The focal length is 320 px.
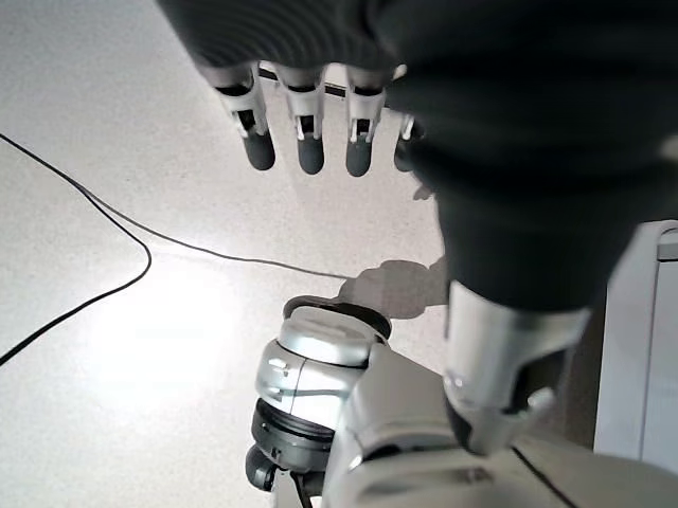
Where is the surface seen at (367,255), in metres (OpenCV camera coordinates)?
(0.061, -0.048, 0.607)

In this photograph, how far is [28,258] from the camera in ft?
1.80

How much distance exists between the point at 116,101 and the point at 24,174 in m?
0.20

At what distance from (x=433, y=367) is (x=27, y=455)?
67.7 centimetres

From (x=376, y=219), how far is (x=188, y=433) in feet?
1.62

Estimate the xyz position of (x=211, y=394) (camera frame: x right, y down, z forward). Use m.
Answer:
(-0.207, 0.190, 0.549)

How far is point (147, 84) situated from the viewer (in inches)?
24.10

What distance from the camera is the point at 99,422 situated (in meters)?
0.53

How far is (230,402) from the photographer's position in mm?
550

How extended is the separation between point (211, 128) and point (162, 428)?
20.97 inches

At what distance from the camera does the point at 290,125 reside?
0.63 m

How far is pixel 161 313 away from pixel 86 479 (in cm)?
27.6

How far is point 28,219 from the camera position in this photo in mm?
557

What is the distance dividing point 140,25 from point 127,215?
0.38 meters

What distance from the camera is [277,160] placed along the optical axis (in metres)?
0.62

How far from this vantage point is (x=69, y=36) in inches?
24.02

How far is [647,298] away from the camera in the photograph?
46.6 cm

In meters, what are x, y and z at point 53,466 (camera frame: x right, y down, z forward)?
(-0.441, 0.290, 0.513)
